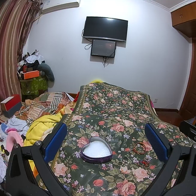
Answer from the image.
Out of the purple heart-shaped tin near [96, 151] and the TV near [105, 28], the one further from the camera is the TV.
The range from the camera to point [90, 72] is 1.6 metres.
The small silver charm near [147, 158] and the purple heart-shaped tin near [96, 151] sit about 0.2 metres from each other.
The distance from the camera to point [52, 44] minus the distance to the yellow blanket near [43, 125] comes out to 1.0 metres.
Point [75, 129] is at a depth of 0.4 metres.
